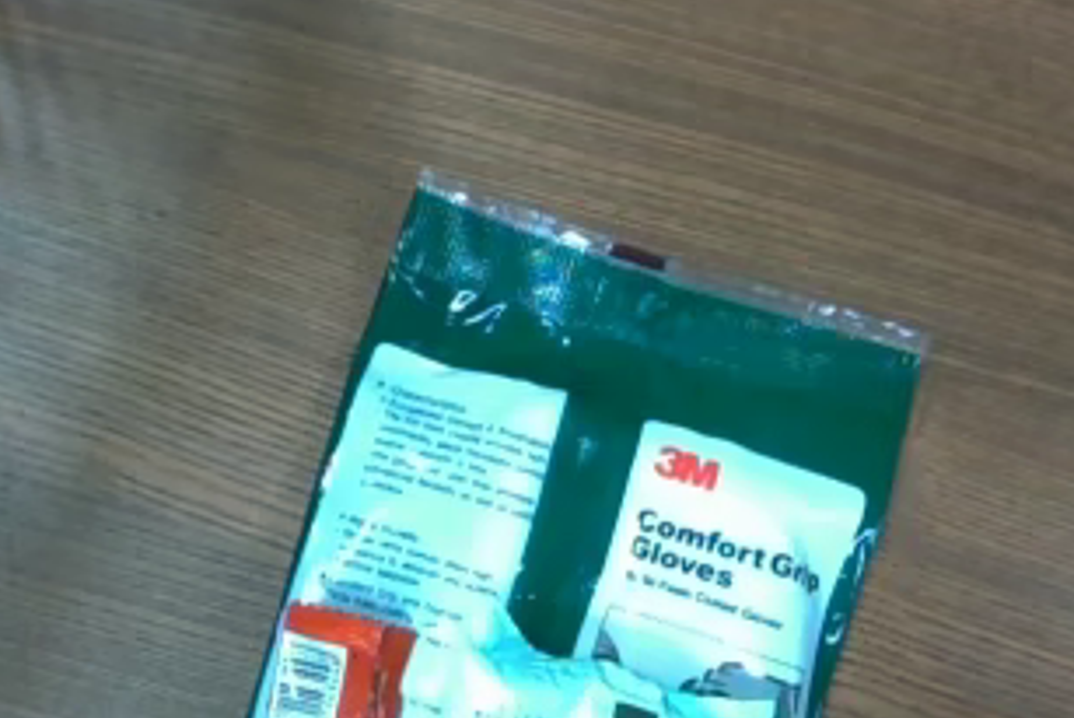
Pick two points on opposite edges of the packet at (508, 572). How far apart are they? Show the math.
Real size ≈ 13.6 cm
Endpoints: (313, 507), (830, 680)
Size in pixels = √((830 − 313)² + (680 − 507)²) = 545 px
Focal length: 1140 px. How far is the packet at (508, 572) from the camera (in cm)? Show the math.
Distance = focal length × real size / size in pixels = 1140 × 13.6 / 545 = 28.4 cm
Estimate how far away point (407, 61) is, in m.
0.313
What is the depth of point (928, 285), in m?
0.307
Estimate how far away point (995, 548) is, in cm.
29.6
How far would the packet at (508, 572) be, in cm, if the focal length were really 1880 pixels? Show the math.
Distance = focal length × real size / size in pixels = 1880 × 13.6 / 545 = 46.9 cm
